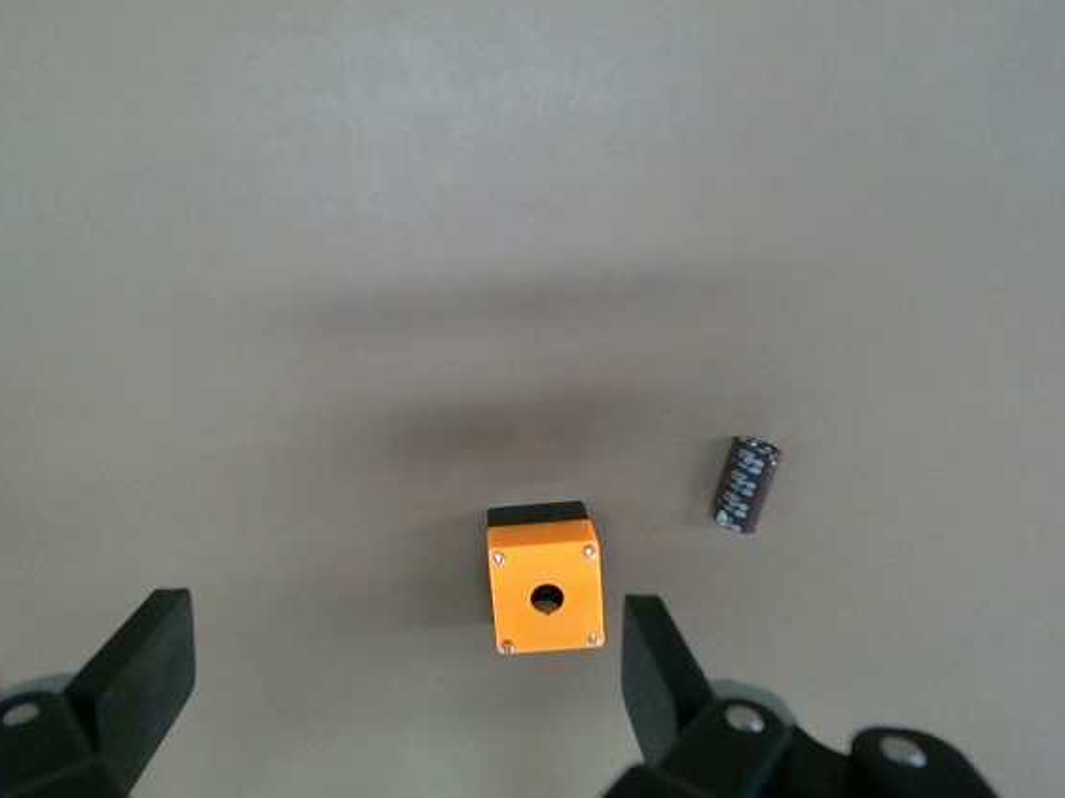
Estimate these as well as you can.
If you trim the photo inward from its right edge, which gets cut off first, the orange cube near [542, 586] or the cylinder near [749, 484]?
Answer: the cylinder
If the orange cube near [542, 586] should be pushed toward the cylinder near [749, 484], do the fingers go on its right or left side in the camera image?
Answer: left
